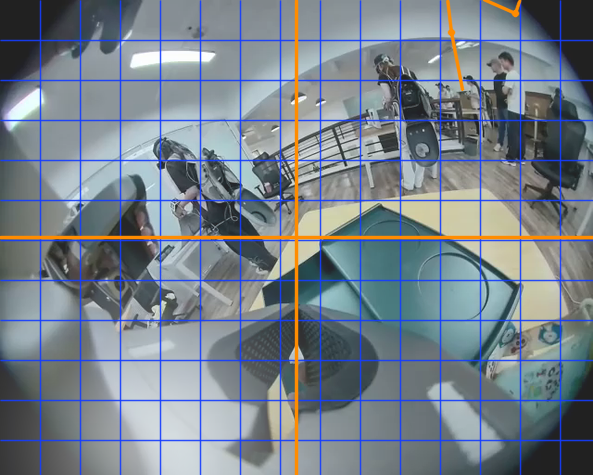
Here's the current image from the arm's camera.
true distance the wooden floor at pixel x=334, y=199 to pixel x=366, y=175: 80 cm
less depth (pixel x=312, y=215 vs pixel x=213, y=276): pixel x=312, y=215
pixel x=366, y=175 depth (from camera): 212 cm
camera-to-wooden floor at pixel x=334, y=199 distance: 198 cm
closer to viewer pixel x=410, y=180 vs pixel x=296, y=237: pixel x=296, y=237
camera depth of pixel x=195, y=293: 173 cm
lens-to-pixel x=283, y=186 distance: 220 cm
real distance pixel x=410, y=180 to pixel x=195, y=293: 324 cm
